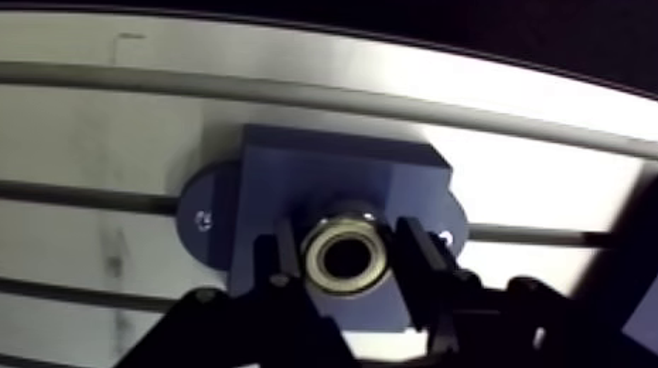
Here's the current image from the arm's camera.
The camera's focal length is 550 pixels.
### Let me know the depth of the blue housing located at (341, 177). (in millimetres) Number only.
188

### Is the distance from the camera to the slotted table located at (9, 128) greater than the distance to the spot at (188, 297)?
yes

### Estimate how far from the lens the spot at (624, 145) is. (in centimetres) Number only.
23.6

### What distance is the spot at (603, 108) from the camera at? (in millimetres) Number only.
219

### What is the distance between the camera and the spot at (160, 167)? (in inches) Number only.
7.9

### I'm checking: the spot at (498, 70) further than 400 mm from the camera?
no

